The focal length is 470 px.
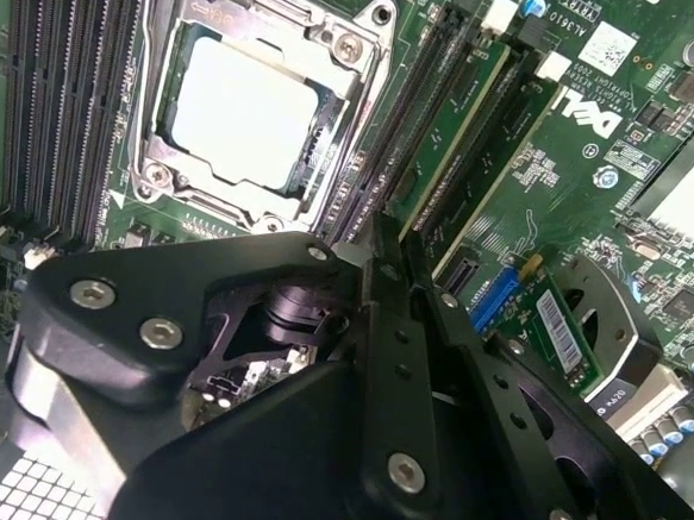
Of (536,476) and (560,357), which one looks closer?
(536,476)

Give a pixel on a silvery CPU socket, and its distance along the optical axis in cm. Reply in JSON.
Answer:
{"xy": [255, 101], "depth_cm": 15.6}

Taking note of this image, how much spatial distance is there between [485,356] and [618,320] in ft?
0.161

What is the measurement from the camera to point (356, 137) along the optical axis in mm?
163

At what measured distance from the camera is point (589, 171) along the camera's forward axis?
162 millimetres

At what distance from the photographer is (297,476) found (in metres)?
0.063

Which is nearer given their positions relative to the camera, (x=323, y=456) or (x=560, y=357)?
(x=323, y=456)

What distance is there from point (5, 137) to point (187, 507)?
18.2cm

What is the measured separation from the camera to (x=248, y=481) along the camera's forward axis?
0.060m

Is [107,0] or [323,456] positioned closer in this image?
[323,456]

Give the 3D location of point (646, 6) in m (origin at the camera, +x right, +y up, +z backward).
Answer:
(0.088, 0.074, -0.136)

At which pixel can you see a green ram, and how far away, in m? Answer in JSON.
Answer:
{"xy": [463, 113], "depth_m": 0.147}

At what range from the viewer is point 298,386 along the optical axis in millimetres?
79

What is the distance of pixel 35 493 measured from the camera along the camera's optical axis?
0.191 metres

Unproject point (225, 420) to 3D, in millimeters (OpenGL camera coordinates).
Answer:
(-17, -23, -67)

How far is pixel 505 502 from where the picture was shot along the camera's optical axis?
0.068 meters

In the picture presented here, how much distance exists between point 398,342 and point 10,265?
203 mm

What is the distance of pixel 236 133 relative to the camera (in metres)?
0.162

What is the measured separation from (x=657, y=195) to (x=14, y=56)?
224 mm
